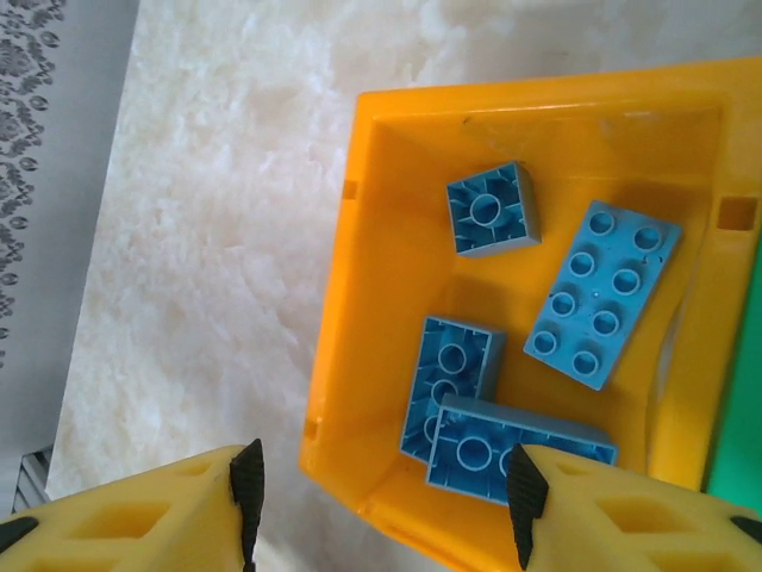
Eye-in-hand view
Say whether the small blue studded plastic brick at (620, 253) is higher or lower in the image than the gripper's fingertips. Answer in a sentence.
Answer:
In the image, the small blue studded plastic brick at (620, 253) appears higher than the gripper's fingertips.
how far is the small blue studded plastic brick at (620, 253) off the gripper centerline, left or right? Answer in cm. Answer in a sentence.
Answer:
Seen from the wrist camera, the small blue studded plastic brick at (620, 253) is offset from the fingertips by 8.6 cm to the right.
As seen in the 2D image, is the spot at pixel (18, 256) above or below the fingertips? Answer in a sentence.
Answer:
In the 2D image, the spot at pixel (18, 256) is above the fingertips.
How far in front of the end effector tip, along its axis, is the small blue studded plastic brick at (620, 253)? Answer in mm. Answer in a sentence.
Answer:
To be level with the small blue studded plastic brick at (620, 253), the gripper must still advance 87 mm.
